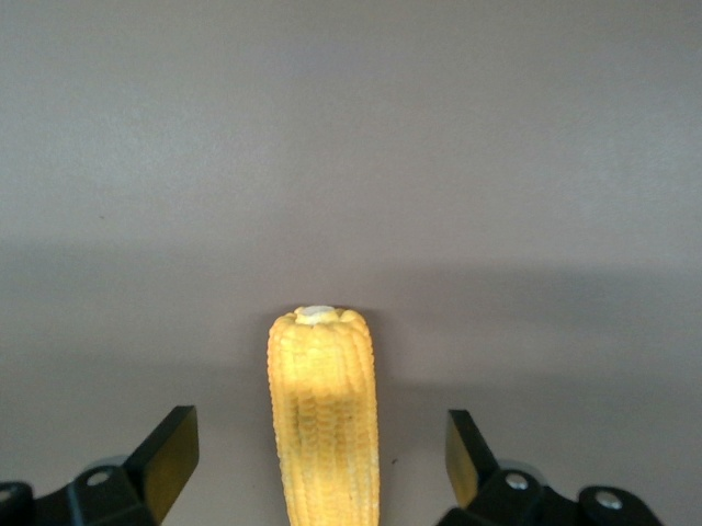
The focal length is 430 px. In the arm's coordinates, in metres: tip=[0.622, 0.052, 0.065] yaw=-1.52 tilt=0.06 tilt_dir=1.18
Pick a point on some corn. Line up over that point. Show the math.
Corn: at (320, 347)
Going straight down, the gripper lands at: (332, 393)
Gap right in the image ≈ -0.005 m
Gap up in the image ≈ 0.021 m
Image right, in the arm's axes = (cos(yaw), sin(yaw)) = (cos(-1.52), sin(-1.52)) = (0.051, -0.999)
Image up, in the arm's axes = (-sin(yaw), cos(yaw)) = (0.999, 0.051)
Move = gap right · image right + gap up · image up = -0.005 · (0.051, -0.999) + 0.021 · (0.999, 0.051) = (0.021, 0.006) m
New position = tip + move = (0.622, 0.052) + (0.021, 0.006) = (0.643, 0.058) m
Distance to move = √(0.021² + 0.006²) = 0.022 m
Lined up already (within 0.02 m)? 0.022 ≥ 0.02, so no
